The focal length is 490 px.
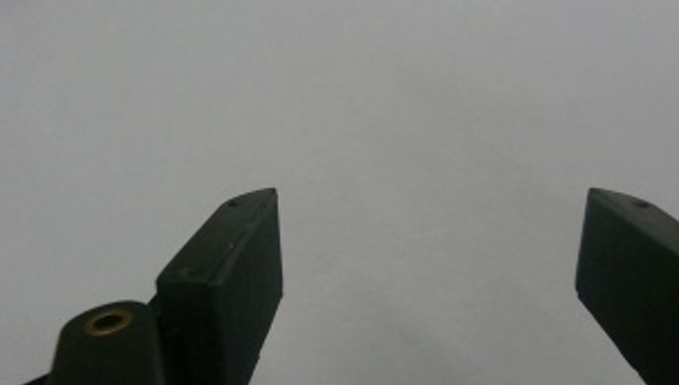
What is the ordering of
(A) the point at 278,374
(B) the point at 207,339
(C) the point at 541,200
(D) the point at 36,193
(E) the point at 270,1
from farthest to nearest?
1. (E) the point at 270,1
2. (D) the point at 36,193
3. (C) the point at 541,200
4. (A) the point at 278,374
5. (B) the point at 207,339

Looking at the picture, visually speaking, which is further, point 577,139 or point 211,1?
point 211,1

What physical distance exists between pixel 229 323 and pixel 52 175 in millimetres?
179

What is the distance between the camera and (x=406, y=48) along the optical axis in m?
0.23

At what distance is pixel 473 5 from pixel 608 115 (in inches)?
3.49

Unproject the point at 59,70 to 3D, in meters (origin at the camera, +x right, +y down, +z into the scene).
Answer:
(-0.135, -0.059, 0.250)

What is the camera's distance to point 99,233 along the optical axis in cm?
20.2

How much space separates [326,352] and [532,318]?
0.07 meters

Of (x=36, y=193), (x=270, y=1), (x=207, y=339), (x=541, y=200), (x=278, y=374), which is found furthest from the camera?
(x=270, y=1)

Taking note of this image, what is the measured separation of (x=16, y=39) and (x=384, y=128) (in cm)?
19.6

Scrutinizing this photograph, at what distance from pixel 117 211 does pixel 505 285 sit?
156 mm

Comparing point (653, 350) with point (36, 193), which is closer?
point (653, 350)

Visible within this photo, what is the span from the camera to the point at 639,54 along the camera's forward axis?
21.7cm

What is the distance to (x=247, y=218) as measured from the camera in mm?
91

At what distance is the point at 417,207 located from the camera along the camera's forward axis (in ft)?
0.63

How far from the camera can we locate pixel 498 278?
17.3cm

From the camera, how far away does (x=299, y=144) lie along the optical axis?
213 mm

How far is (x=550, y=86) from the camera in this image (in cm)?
21.4

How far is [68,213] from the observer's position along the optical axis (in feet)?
0.68

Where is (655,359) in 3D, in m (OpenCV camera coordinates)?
(0.051, 0.027, 0.073)

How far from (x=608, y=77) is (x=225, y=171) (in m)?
0.18

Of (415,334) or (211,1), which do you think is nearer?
(415,334)

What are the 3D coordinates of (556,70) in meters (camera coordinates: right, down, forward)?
(0.101, -0.057, 0.218)
